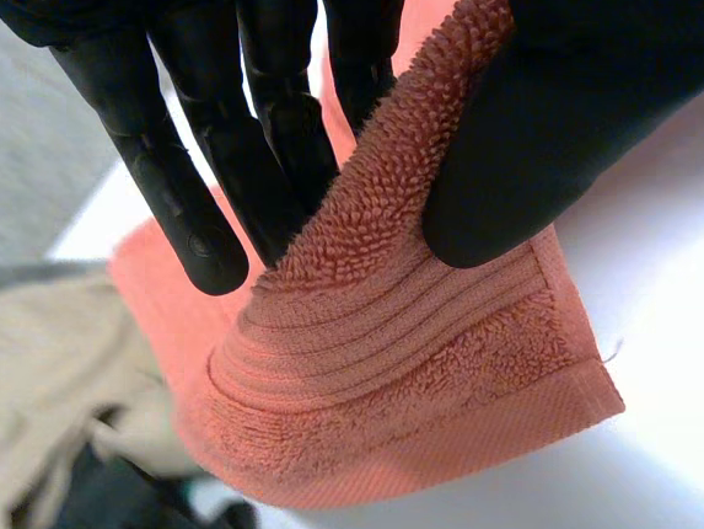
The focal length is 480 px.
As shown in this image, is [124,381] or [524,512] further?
[124,381]

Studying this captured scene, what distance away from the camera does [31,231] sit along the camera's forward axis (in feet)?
2.05

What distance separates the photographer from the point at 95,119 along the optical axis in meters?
0.64

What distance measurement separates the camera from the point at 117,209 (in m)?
0.57

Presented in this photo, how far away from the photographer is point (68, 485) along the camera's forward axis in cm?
24.0

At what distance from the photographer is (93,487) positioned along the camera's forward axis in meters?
0.23

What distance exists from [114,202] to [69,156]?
0.363 ft

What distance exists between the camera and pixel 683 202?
24.1cm

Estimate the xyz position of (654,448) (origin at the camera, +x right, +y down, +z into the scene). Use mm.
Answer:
(126, 77, 199)

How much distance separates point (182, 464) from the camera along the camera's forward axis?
0.26 m

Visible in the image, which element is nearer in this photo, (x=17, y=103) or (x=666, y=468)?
(x=666, y=468)

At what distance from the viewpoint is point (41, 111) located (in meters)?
0.60

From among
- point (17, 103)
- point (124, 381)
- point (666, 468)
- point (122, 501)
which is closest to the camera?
point (666, 468)

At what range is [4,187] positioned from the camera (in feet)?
1.95

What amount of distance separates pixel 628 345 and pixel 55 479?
29.4cm

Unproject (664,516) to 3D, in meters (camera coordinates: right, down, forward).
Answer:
(0.123, 0.099, 0.188)

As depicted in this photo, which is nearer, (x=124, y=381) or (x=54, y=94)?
(x=124, y=381)

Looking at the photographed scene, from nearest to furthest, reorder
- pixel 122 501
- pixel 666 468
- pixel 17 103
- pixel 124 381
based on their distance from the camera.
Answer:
pixel 666 468 → pixel 122 501 → pixel 124 381 → pixel 17 103

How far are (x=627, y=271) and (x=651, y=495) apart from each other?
100mm

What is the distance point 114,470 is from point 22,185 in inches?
20.30

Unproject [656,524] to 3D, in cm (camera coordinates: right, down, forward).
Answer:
(12.0, 10.2, 18.8)

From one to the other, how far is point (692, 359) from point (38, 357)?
0.39 meters

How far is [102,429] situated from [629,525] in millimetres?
253
